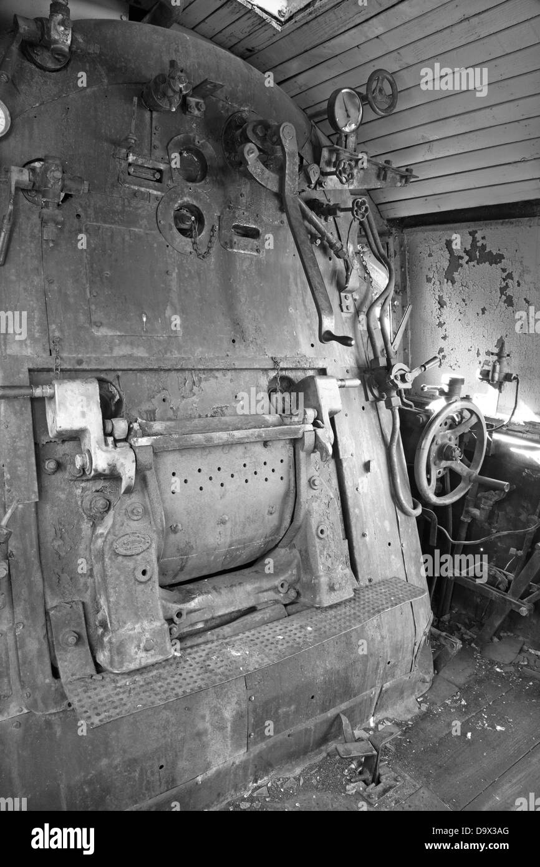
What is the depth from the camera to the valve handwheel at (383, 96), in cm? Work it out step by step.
Opposite edges: (381, 68), (381, 117)
Actual size across the line of sight ≈ 27.1 cm
Size in pixels = 117 - 68 = 49 px
Focal length ≈ 590 px
Depth = focal length * actual size / size in pixels = 590 * 27.1 / 49 = 326.3 cm
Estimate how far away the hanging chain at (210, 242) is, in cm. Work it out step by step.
Opposite edges: (192, 217), (204, 260)
Actual size across the line of sight ≈ 21.3 cm
Size in pixels = sqrt((204 - 192)^2 + (260 - 217)^2) = 45 px
Depth = focal length * actual size / size in pixels = 590 * 21.3 / 45 = 279.3 cm
